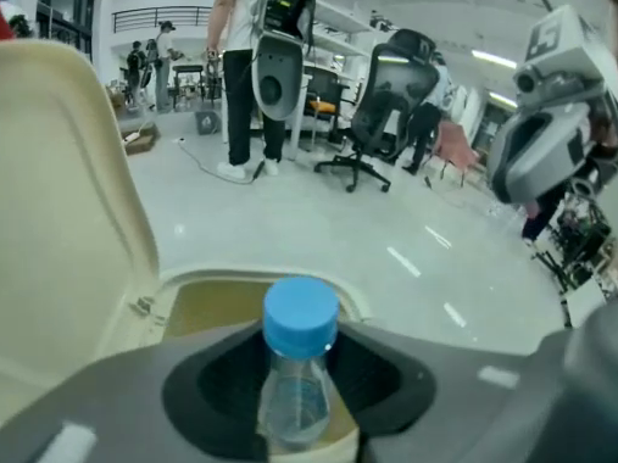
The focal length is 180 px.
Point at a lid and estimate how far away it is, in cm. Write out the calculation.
Position in the image: (306, 335)
Opposite edges: (263, 318), (337, 318)
Span in the image = 337 - 263 = 74 px
Physical span ≈ 2.9 cm
Distance = focal length · physical span / span in the image = 180 · 2.9 / 74 = 7.1 cm
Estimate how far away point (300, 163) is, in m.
1.651
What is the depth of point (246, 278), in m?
0.216
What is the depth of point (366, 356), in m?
0.066
